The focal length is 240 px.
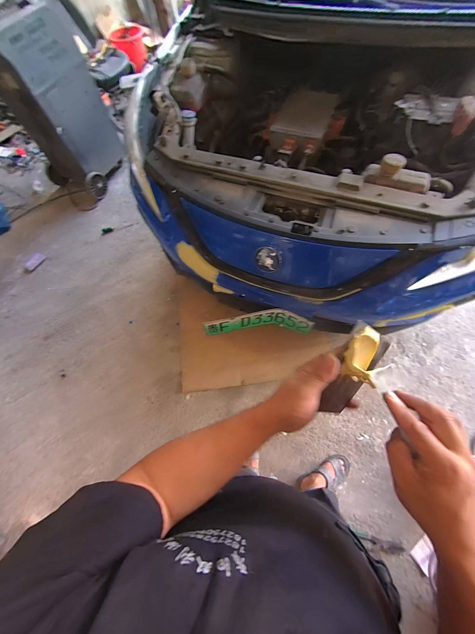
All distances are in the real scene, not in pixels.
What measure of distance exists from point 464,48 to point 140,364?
2.016 meters

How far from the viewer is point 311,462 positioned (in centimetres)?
117.8

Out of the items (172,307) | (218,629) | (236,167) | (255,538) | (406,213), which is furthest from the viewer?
(172,307)

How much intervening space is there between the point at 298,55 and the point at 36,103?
1.683 metres

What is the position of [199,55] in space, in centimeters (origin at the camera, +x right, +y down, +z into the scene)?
(-18.3, -126.4, 116.0)

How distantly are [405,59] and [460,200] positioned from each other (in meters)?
0.740

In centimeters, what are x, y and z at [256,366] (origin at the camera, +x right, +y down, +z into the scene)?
(11.1, 27.8, 136.3)

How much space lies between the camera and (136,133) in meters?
0.997

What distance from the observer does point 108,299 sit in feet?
5.549

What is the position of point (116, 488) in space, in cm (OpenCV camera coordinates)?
(-13.6, 19.3, 26.9)

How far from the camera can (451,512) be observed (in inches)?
8.58

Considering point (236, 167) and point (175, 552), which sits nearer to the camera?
point (175, 552)

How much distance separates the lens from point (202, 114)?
1272 millimetres

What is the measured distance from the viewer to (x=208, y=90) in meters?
1.109

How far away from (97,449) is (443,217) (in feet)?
5.791

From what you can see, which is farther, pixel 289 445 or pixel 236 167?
pixel 289 445

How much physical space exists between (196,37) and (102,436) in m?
2.024

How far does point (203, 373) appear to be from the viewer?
138.6 centimetres

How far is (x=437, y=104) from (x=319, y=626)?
1385 millimetres

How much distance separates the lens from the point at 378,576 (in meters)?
0.297

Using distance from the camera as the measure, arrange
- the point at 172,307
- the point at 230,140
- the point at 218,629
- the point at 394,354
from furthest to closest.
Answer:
the point at 172,307 → the point at 394,354 → the point at 230,140 → the point at 218,629

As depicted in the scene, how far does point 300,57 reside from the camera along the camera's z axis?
1123 mm

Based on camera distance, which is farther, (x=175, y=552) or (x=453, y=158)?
(x=453, y=158)
